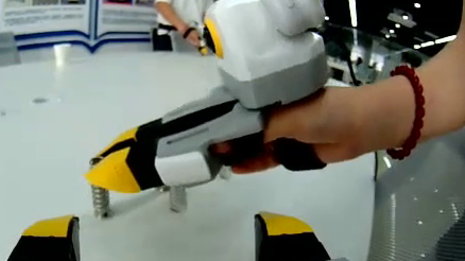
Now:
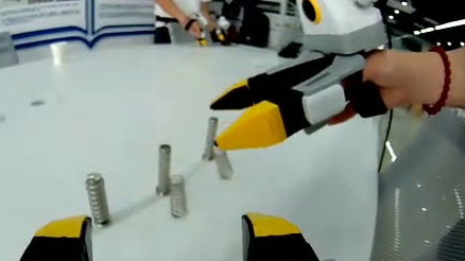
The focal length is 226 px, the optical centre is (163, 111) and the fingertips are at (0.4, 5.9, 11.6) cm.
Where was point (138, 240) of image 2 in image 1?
[137, 233]
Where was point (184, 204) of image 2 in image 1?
[183, 200]
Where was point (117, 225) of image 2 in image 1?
[116, 218]
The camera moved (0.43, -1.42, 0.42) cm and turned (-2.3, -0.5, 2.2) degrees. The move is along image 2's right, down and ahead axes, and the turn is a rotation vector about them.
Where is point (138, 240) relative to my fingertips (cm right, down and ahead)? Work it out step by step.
Match in image 1: (137, 233)
Lens distortion: too large to triangulate
Depth by eye ~ 17.5 cm
Right of the camera ~ -2.2 cm
Down from the camera ~ 11.3 cm
From the fingertips = (right, down, depth) - fingertips = (-2.2, 11.3, 17.5) - (0.4, 5.9, 11.6) = (-2.6, 5.4, 5.9) cm
Is that point where the fingertips would close? no
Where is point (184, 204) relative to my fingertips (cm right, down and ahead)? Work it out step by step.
Match in image 1: (183, 200)
Lens distortion: too large to triangulate
Depth by eye ~ 21.3 cm
Right of the camera ~ 2.2 cm
Down from the camera ~ 9.4 cm
From the fingertips = (right, down, depth) - fingertips = (2.2, 9.4, 21.3) - (0.4, 5.9, 11.6) = (1.8, 3.5, 9.7) cm
Is that point where the fingertips would close? no
